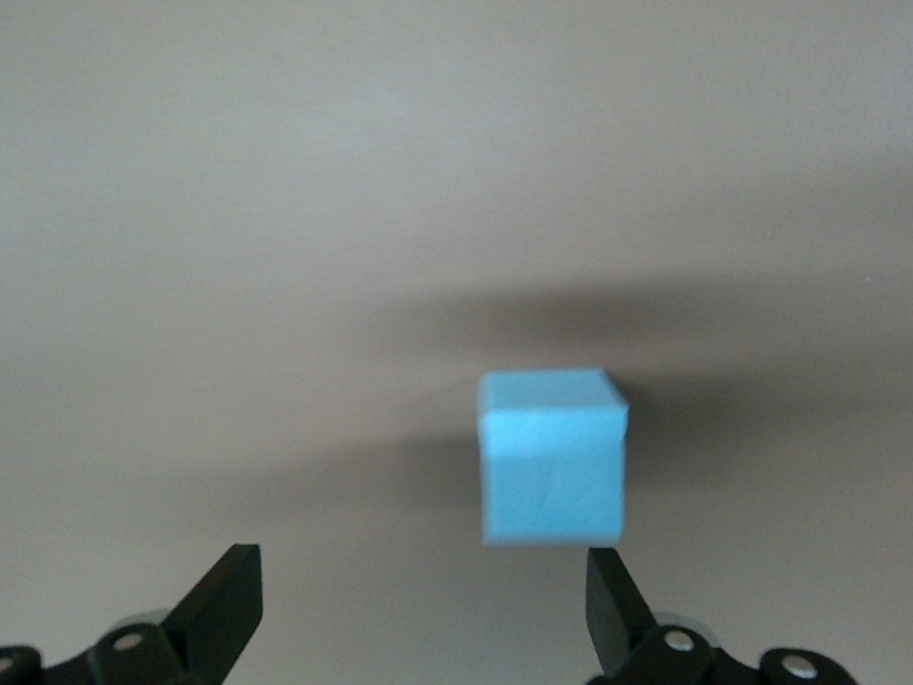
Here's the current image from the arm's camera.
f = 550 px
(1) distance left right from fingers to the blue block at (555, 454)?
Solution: 0.048 m to the right
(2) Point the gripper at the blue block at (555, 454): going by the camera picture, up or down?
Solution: Up
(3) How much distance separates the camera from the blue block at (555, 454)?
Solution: 0.222 m
